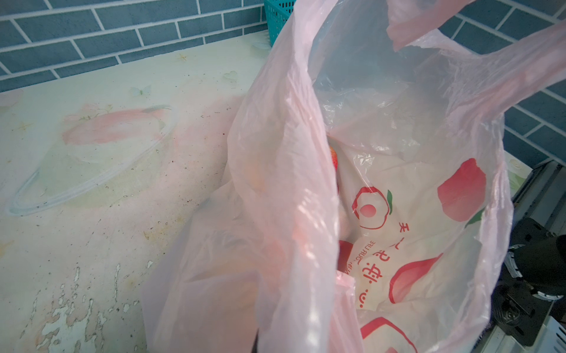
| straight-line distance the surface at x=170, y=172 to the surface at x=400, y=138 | 13 inches |
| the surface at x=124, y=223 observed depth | 11 inches |
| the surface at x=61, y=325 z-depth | 9 inches |
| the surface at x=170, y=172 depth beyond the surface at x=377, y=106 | 5 inches |
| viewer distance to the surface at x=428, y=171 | 8 inches |
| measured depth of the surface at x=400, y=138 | 9 inches |
